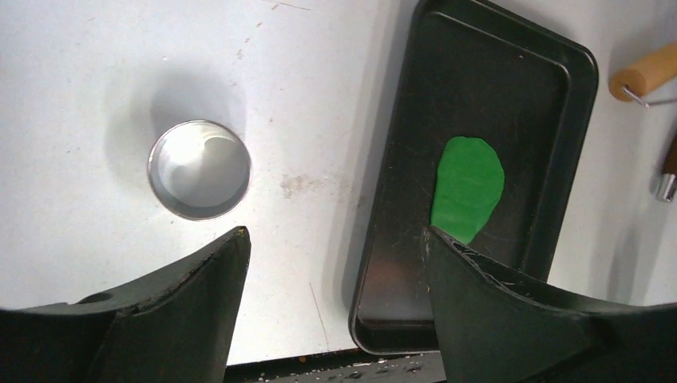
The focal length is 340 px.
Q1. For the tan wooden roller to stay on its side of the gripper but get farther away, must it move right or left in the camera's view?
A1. Right.

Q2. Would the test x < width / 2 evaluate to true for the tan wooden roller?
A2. No.

